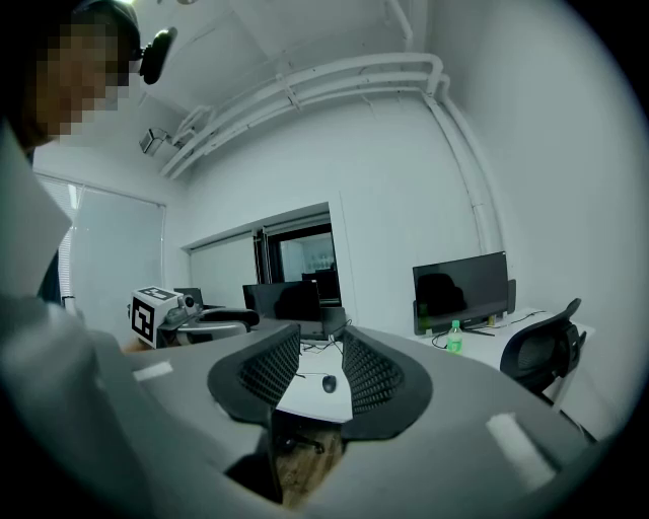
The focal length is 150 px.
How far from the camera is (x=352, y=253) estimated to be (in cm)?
109.0

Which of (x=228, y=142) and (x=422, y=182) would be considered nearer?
(x=422, y=182)

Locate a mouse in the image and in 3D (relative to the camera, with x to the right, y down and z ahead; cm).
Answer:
[328, 383], at (1.3, 54.5, 55.3)

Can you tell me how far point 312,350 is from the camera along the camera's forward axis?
0.912 meters

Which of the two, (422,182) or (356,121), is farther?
(356,121)

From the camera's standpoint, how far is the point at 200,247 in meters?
1.761

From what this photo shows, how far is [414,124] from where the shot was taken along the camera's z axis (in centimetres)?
99.5

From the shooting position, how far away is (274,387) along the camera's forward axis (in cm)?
8.0

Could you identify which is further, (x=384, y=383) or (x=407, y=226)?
(x=407, y=226)

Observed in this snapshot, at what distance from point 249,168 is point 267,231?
2.379 ft

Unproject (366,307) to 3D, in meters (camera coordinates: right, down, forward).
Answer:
(0.295, 0.358, 1.043)

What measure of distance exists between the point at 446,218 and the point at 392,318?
0.820 metres

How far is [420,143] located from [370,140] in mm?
421

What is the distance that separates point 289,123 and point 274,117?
12.50 inches

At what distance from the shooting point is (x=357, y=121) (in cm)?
113.4

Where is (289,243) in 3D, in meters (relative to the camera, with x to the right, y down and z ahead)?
(-0.342, -0.131, 1.459)

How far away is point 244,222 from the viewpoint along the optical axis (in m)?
1.376

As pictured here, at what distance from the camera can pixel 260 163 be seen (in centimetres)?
138.5
